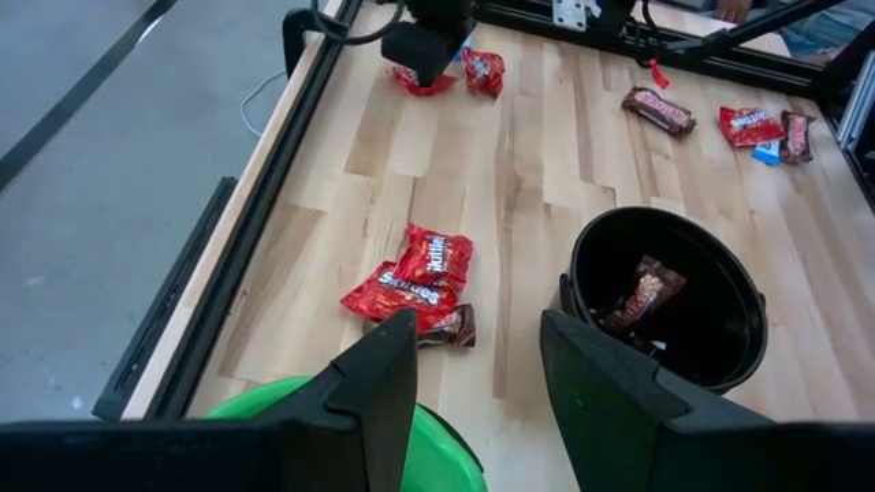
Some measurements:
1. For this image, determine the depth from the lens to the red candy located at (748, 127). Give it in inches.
Around 23.9 in.
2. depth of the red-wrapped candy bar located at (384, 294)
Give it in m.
Around 0.385 m.
